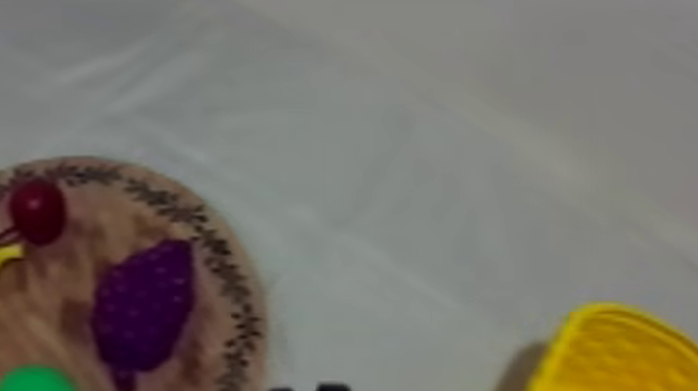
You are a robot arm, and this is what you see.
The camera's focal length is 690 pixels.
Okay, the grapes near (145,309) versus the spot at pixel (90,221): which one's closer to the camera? The grapes near (145,309)
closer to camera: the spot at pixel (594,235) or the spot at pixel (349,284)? The spot at pixel (349,284)
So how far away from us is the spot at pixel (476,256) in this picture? 574mm
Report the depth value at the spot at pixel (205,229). 522mm
